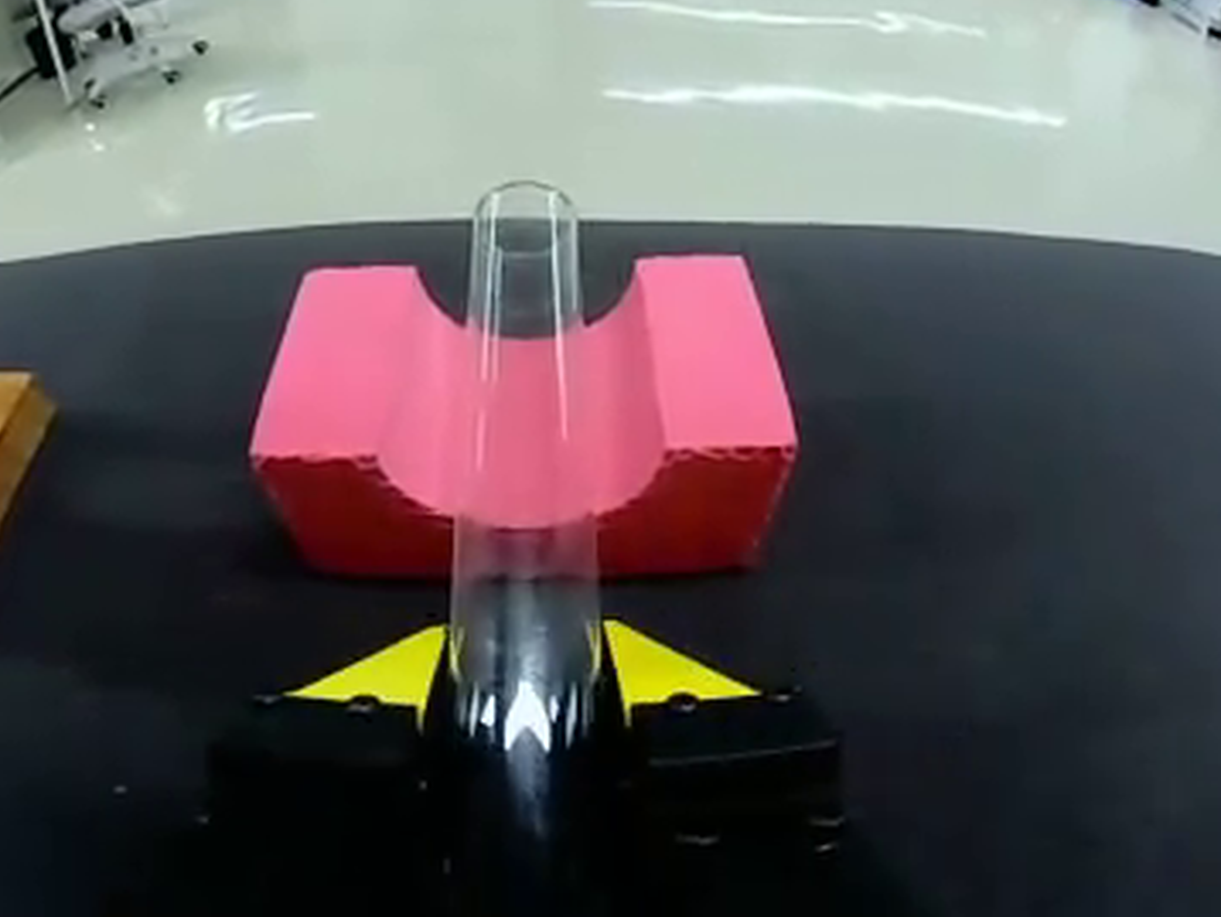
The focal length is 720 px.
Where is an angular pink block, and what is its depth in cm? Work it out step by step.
Pixel: (677, 414)
Endpoints: (256, 429), (788, 412)
Size in the image = sqrt((788 - 256)**2 + (429 - 412)**2) = 532 px
Actual size ~ 7.9 cm
Depth = focal length * actual size / size in the image = 720 * 7.9 / 532 = 10.7 cm
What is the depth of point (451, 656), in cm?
9.7
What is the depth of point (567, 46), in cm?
234.5
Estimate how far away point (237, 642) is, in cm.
11.5
